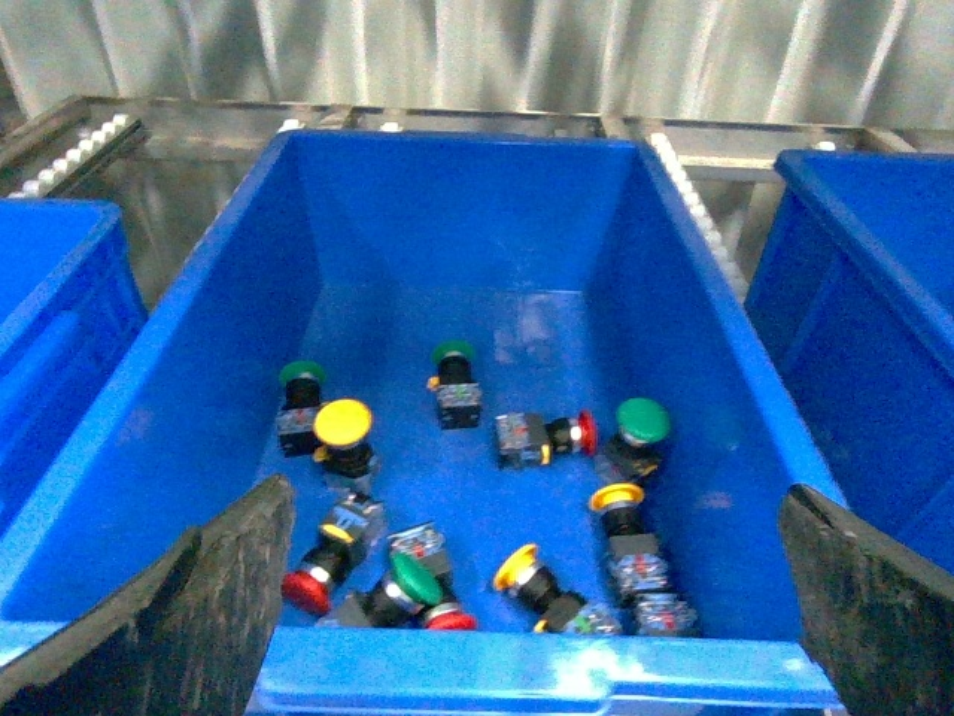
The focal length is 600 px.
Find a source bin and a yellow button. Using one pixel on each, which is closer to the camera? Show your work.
Source bin: at (447, 680), depth ≈ 19.6 cm
Yellow button: at (345, 424), depth ≈ 42.7 cm
Compare the depths: 19.6 < 42.7
Closer: source bin
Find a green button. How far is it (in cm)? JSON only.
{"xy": [418, 581], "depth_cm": 34.1}
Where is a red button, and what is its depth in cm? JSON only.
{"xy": [304, 592], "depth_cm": 34.9}
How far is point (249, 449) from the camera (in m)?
0.442
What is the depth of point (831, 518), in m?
0.090
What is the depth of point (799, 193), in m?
0.497
